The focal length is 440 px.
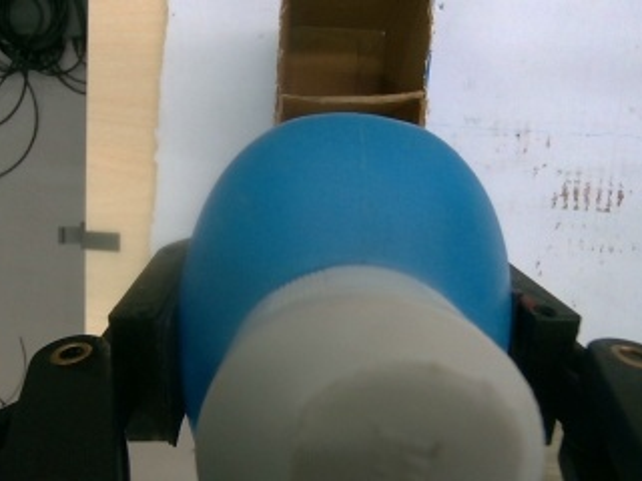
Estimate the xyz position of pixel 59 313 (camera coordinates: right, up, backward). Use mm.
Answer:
(-757, -212, -1189)

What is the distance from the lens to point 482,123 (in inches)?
18.52

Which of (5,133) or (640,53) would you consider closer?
(640,53)

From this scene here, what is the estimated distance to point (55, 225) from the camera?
3.793 ft

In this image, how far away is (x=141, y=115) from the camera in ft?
1.528

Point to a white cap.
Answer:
(370,399)

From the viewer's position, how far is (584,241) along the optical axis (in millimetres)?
491

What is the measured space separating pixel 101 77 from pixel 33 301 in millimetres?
999

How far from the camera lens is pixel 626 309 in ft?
1.649

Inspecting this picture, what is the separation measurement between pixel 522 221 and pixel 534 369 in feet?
1.449

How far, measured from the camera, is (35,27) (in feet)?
3.531

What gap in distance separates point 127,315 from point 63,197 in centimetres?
128.3

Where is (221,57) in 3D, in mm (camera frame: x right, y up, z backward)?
(-106, 195, -454)

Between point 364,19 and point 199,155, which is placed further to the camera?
point 199,155

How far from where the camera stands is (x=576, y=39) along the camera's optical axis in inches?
18.22

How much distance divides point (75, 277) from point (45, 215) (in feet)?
0.635

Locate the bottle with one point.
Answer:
[346, 211]

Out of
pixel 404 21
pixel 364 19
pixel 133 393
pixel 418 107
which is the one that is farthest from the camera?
pixel 364 19

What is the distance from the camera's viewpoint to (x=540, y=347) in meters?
0.081
